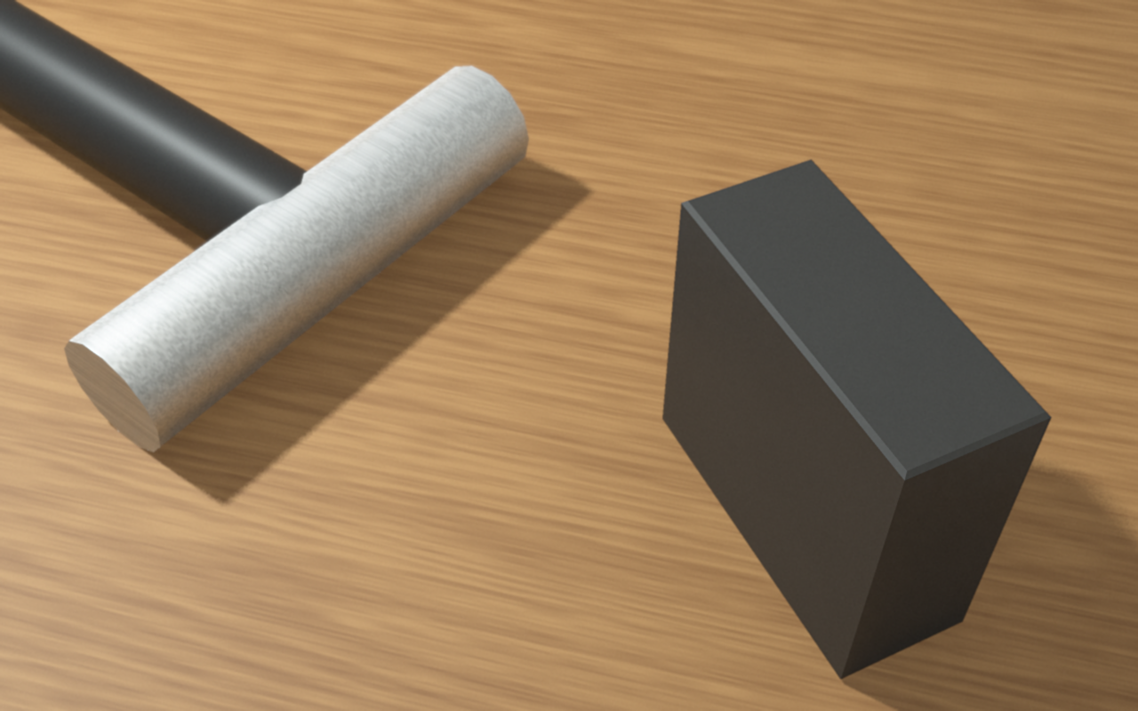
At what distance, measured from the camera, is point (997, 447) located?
19.5cm

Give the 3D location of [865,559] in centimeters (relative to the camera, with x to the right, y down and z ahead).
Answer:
(4.6, 3.2, 20.8)

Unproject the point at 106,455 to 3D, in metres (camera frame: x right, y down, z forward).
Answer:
(-0.092, 0.020, 0.265)

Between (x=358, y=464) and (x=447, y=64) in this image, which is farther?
(x=447, y=64)

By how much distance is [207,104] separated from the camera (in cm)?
33.9

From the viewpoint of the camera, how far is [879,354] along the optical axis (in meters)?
0.20

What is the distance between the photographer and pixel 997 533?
0.716 feet

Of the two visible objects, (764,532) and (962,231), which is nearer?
(764,532)

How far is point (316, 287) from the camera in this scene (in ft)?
0.89

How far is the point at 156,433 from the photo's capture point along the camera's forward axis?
254 mm

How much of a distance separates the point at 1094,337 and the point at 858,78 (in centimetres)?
9.8

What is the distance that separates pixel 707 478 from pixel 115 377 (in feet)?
0.37

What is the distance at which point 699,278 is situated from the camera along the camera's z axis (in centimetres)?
23.0

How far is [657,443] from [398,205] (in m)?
0.07

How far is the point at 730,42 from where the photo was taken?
357 mm

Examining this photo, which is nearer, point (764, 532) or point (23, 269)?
point (764, 532)

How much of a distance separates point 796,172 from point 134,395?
0.417 feet
